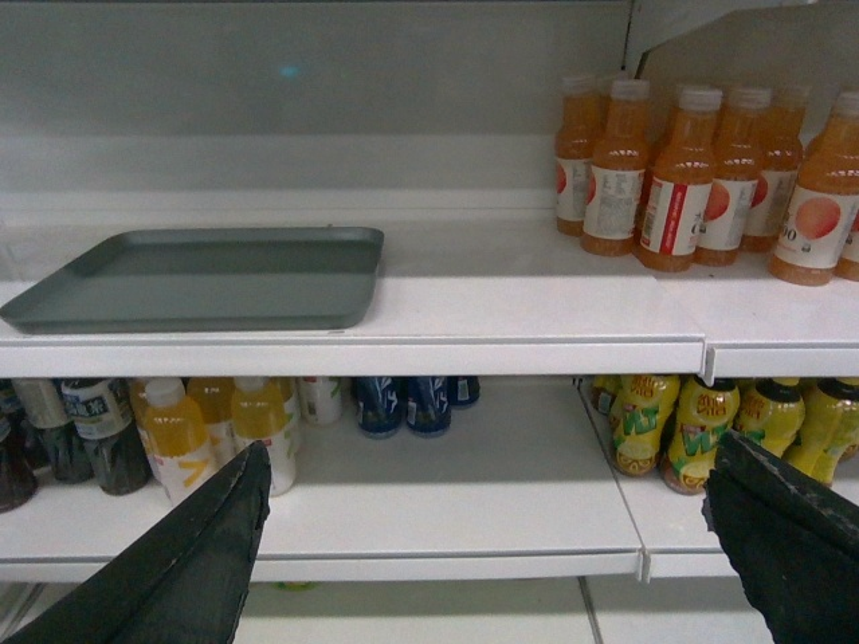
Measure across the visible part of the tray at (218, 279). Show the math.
Real size ≈ 34.9 cm
Endpoints: (39, 283), (374, 277)
Size in the image = √((374 − 39)² + (283 − 277)²) = 335 px
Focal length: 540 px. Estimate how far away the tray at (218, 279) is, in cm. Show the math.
Distance from the camera = focal length × real size / size in the image = 540 × 34.9 / 335 = 56.3 cm
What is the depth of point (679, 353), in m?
0.495
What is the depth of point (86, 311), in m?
0.532
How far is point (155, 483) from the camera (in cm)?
73.1
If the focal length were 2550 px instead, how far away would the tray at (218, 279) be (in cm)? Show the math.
Distance from the camera = focal length × real size / size in the image = 2550 × 34.9 / 335 = 265.7 cm
